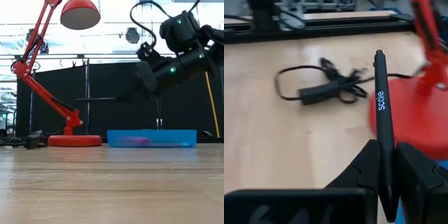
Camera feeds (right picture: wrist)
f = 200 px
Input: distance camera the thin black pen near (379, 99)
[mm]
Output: 125 millimeters.
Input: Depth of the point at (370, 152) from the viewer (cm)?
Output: 8.6 centimeters.
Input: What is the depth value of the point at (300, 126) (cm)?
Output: 27.8 centimeters.
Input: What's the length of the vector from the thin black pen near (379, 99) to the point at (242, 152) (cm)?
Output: 19.2 centimeters.
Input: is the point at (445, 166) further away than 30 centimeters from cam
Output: No.
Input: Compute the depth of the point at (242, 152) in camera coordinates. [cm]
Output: 25.1 centimeters.
